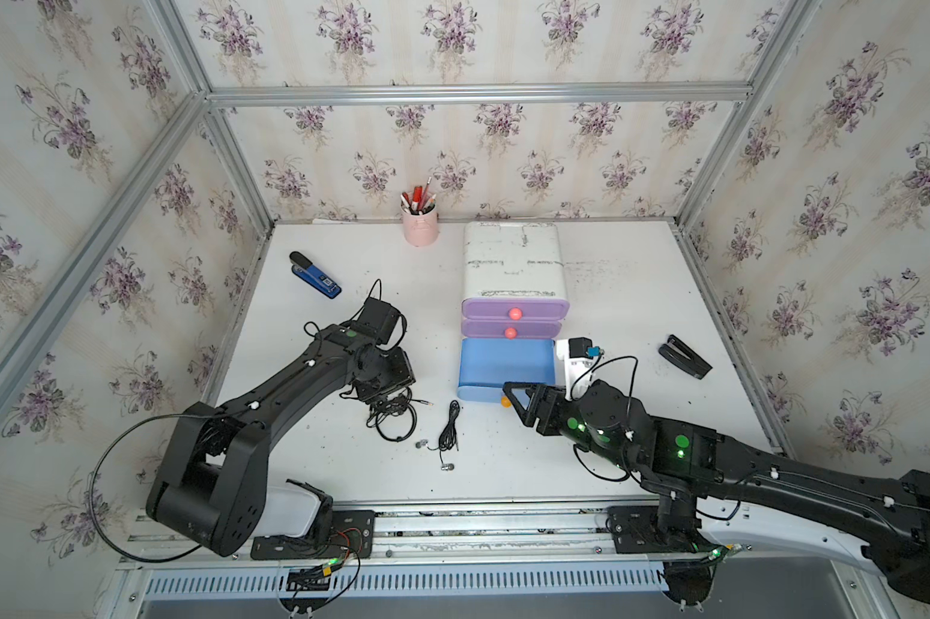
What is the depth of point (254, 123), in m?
1.030
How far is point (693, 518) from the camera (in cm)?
63.5
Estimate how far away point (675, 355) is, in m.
0.944
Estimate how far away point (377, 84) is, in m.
0.974
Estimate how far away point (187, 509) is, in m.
0.427
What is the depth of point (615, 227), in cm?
124.3
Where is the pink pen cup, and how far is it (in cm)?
(421, 231), 113.6 cm
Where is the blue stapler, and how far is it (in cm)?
(302, 267), 107.2 cm
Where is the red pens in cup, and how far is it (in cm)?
(416, 204), 113.5 cm
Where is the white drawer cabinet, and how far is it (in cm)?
(502, 258), 85.0 cm
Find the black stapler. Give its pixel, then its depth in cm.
(675, 350), 95.3 cm
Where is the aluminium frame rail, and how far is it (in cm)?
(412, 96), 98.1 cm
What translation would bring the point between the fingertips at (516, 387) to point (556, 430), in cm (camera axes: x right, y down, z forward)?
4.8, 3.9, -8.3
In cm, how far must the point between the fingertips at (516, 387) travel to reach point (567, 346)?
11.9
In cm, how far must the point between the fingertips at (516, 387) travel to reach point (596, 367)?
14.7
